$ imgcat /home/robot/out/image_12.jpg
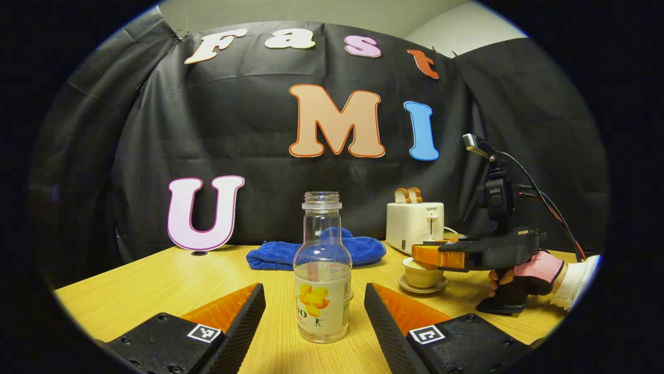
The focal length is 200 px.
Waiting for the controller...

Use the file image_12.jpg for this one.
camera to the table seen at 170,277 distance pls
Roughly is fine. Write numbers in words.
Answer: Two hundred sixty-three millimetres.
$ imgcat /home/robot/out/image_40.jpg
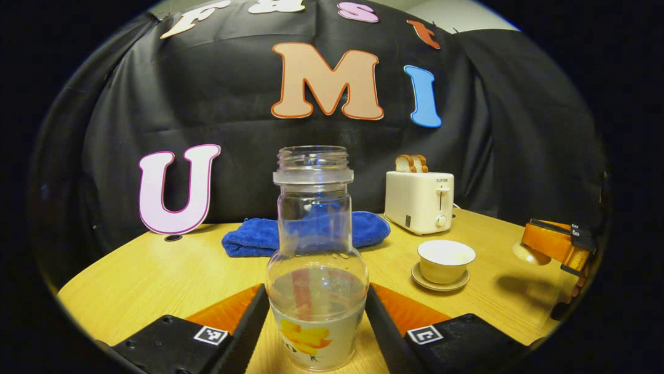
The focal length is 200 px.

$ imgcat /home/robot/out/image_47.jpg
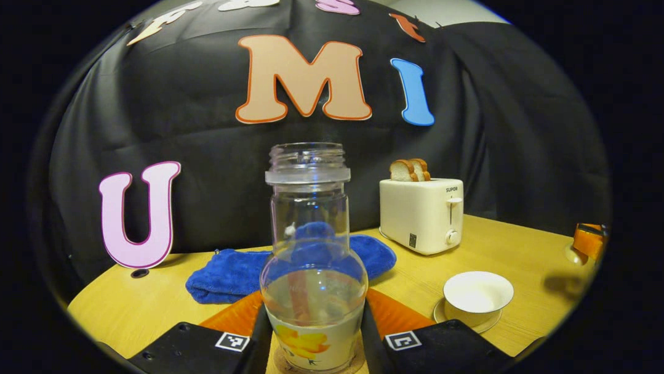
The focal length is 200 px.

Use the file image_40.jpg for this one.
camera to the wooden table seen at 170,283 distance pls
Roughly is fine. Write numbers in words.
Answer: One hundred eighty-seven millimetres.
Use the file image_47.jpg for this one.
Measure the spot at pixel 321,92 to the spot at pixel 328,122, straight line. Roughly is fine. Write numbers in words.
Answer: Ninety-five millimetres.
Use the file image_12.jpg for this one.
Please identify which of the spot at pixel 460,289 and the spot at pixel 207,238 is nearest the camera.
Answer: The spot at pixel 460,289.
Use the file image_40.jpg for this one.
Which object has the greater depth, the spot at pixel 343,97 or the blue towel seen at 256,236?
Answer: The spot at pixel 343,97.
